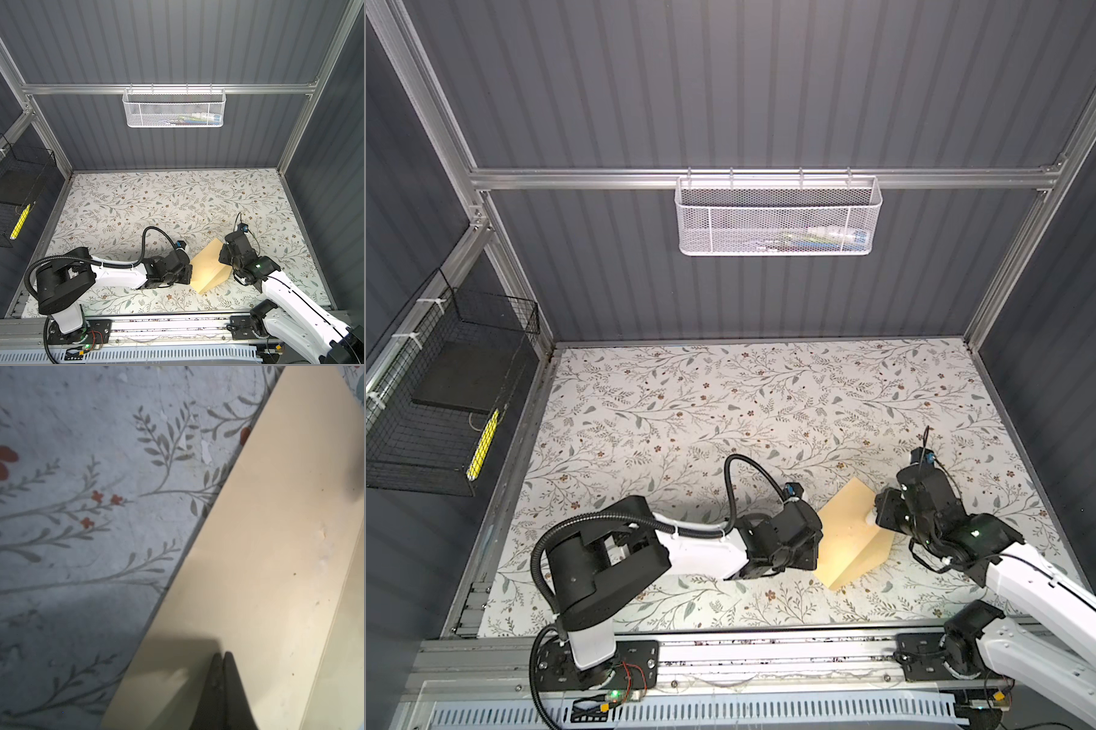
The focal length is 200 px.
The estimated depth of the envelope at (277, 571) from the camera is 105 mm.
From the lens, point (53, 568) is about 82 mm away.
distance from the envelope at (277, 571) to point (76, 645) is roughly 95 mm
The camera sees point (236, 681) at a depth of 72 mm.
